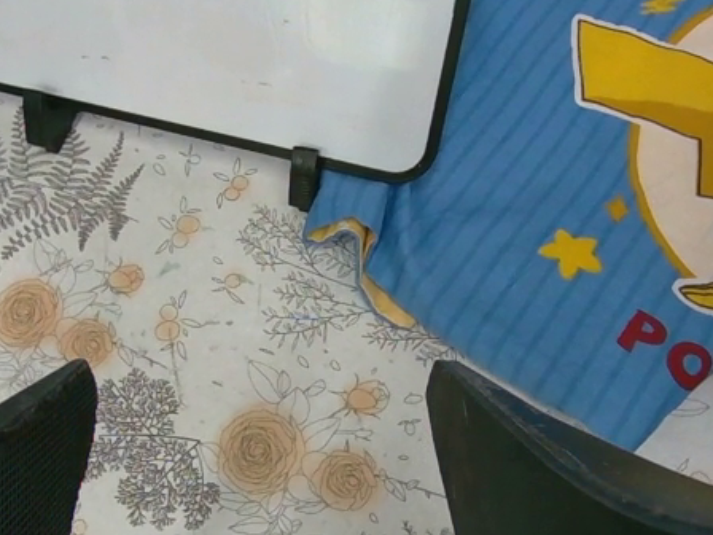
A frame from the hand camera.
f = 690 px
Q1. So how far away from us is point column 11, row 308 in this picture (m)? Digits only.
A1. 0.345

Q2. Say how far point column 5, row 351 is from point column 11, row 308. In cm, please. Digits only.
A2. 2.4

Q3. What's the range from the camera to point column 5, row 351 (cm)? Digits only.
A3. 33.5

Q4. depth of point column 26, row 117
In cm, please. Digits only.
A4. 36.4

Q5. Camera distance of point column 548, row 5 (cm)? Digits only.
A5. 40.4

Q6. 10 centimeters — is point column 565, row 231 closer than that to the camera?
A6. no

